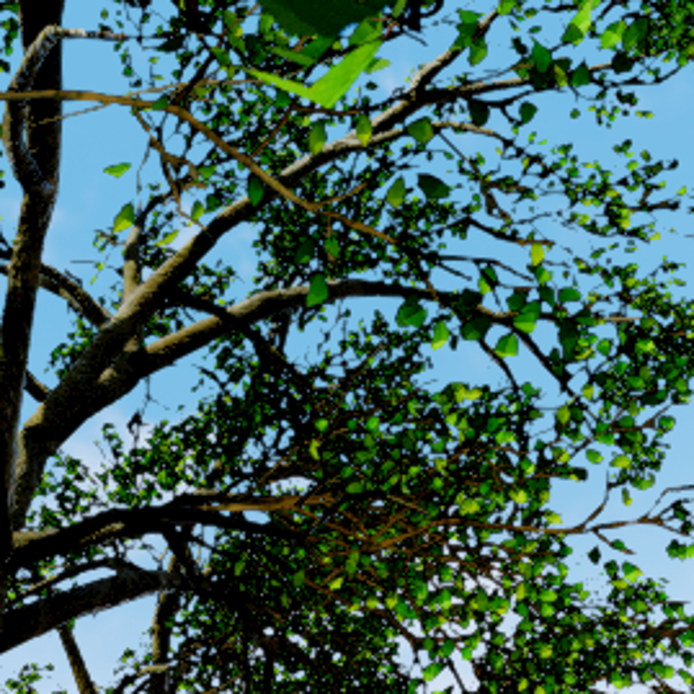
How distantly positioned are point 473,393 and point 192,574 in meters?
3.28

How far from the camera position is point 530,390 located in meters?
5.54

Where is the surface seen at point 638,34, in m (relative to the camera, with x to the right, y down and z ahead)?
(1.21, -1.27, 3.41)

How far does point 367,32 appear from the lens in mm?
2565

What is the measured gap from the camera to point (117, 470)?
1341 centimetres

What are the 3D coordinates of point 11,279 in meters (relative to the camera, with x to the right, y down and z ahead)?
(-2.15, -0.41, 5.63)

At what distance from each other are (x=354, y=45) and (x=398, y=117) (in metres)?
7.46

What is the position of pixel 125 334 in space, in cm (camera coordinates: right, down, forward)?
(-220, -9, 861)

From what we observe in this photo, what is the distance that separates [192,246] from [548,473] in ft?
16.1

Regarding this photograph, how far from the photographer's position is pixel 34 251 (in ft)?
18.4

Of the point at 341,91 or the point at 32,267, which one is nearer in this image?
the point at 341,91

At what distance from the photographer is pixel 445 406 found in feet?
20.9

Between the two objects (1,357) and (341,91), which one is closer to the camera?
(341,91)

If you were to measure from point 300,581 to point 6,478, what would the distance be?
2174 millimetres

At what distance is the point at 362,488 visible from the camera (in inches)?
231

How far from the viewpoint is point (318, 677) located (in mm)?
13848

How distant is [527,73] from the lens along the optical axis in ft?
12.2

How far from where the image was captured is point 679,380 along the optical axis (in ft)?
17.5

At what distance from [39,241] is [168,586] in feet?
14.6

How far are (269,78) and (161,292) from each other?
8299 mm
